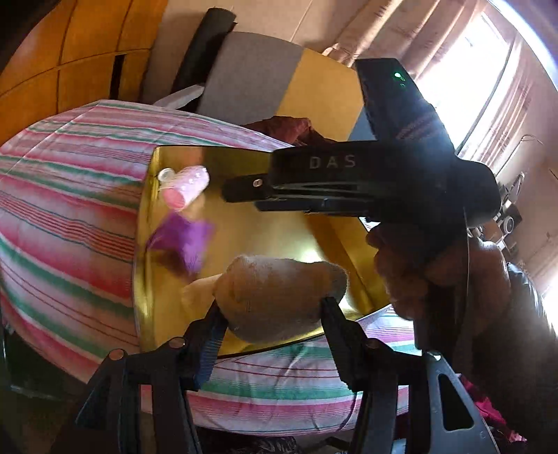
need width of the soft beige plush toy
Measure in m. 0.056 m
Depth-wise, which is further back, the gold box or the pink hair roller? the gold box
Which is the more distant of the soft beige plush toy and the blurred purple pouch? the blurred purple pouch
